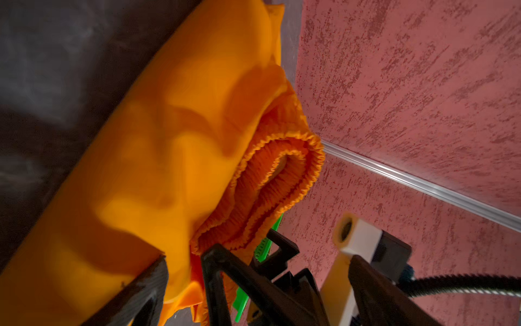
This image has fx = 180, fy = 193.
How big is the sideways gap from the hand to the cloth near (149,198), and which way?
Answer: left: 5.0 cm
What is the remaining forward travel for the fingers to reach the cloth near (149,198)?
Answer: approximately 0.8 cm
